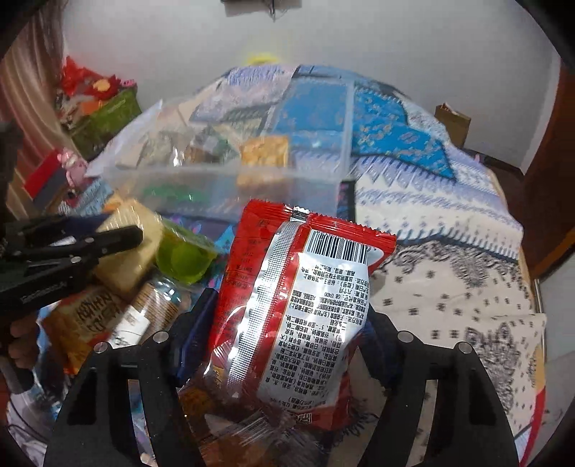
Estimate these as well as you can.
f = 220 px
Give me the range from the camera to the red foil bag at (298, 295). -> 91 millimetres
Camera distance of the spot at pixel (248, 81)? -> 381 millimetres
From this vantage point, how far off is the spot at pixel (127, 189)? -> 197 millimetres
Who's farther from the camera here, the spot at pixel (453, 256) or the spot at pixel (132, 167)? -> the spot at pixel (132, 167)
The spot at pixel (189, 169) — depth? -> 147 millimetres
